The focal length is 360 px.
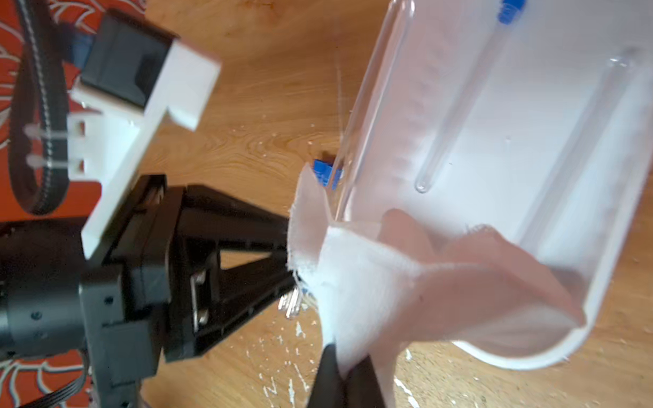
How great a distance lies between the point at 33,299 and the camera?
170 mm

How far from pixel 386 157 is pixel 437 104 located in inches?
2.60

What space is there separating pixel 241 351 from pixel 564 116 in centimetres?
41.8

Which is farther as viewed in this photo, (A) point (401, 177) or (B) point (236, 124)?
(B) point (236, 124)

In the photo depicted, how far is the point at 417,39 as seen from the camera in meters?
0.263

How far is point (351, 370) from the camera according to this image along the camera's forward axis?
8.6 centimetres

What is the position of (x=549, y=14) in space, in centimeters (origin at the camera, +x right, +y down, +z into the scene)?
(16.2, -12.8, 23.7)

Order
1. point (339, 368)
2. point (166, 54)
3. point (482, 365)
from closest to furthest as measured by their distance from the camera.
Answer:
point (339, 368), point (166, 54), point (482, 365)

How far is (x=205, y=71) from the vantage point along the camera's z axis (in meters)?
0.151

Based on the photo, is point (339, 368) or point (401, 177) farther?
point (401, 177)

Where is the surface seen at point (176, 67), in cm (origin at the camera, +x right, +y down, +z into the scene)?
(-6.3, -5.4, 14.9)

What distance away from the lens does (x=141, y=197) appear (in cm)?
18.4

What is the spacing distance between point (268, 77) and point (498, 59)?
0.289m

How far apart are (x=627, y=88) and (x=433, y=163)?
13.7 cm

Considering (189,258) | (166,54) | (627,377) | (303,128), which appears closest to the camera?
(166,54)

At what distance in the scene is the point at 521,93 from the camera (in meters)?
0.251

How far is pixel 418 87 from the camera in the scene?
281 millimetres

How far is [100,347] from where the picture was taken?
6.28 inches

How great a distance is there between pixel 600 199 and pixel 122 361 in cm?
27.1

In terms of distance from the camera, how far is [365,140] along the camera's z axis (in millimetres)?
264

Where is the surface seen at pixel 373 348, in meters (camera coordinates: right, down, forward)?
(0.010, 0.029, 0.082)

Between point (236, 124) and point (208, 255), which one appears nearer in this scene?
point (208, 255)
